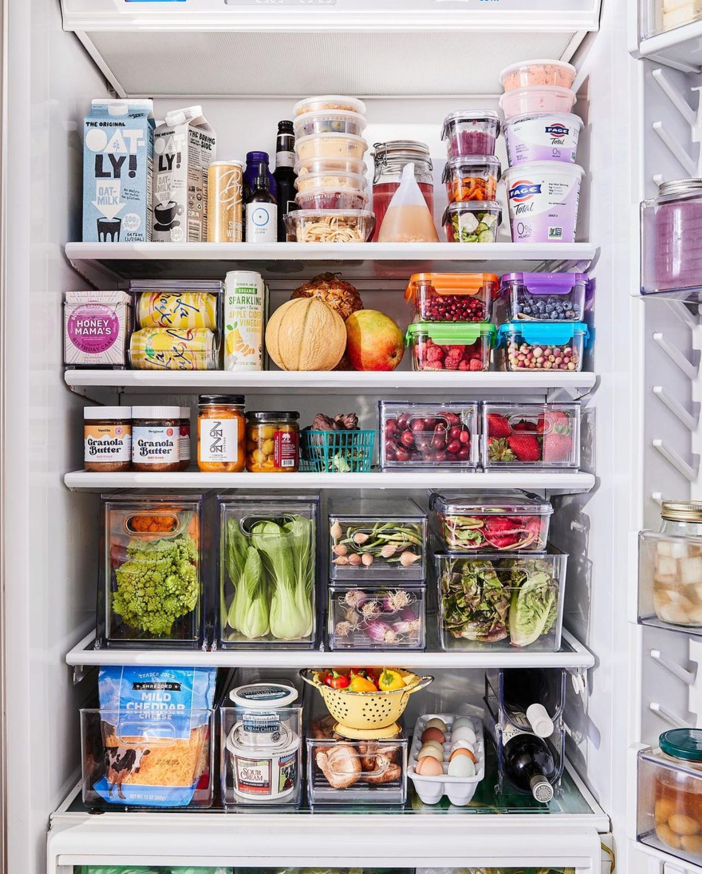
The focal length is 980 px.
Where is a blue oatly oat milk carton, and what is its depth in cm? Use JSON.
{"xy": [118, 171], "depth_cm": 161.7}
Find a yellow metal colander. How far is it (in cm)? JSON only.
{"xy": [368, 701], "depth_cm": 158.7}
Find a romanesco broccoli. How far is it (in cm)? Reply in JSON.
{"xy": [156, 583], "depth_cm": 161.5}
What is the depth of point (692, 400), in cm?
147.1
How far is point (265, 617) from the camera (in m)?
1.63
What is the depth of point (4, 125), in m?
1.48
